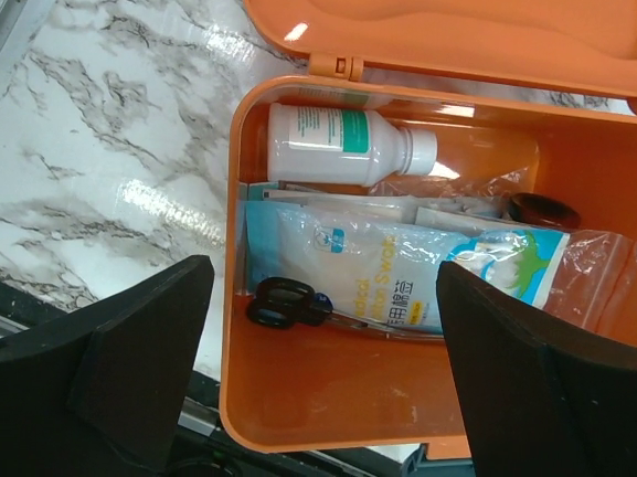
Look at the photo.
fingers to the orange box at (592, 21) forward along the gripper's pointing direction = 4.8 inches
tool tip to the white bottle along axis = 4.0 inches
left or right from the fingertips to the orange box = right
